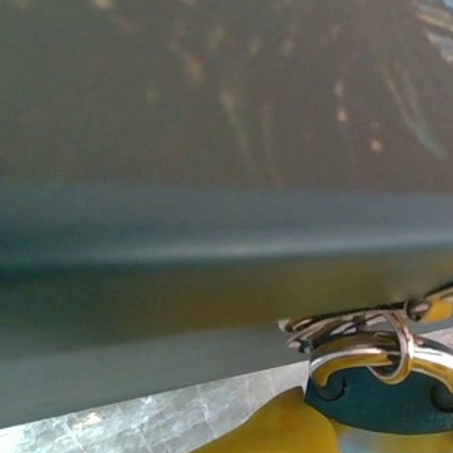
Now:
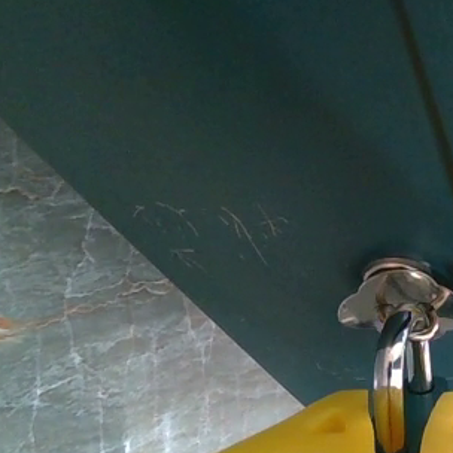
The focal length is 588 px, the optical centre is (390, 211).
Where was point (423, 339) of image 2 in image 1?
moved
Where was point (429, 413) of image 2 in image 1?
on the gripper
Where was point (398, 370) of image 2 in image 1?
moved
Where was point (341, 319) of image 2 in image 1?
moved
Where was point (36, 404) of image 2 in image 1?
out of view
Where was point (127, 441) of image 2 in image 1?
out of view
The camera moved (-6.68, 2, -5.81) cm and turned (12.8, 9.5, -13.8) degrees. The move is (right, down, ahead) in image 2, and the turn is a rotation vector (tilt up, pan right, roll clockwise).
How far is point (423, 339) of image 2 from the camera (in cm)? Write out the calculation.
In image 1: it moved, so can't triangulate
Depth by eye ≈ 9.3 cm
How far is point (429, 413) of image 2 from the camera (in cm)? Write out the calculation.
In image 1: it moves with the camera, so can't triangulate
Depth by eye ≈ 8.3 cm
